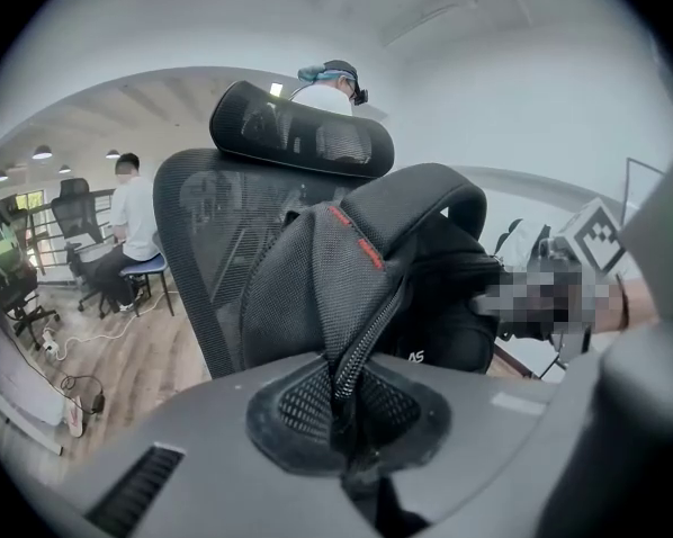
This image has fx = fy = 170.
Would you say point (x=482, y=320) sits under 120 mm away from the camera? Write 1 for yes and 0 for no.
0
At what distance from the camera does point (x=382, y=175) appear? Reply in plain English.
That's 353 mm.
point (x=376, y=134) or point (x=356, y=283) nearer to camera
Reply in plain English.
Pretty sure it's point (x=356, y=283).
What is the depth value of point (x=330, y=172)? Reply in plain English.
That's 312 mm.
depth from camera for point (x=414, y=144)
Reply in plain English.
Point (x=414, y=144) sits about 1569 mm away.
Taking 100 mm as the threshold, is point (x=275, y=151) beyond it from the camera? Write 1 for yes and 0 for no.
1
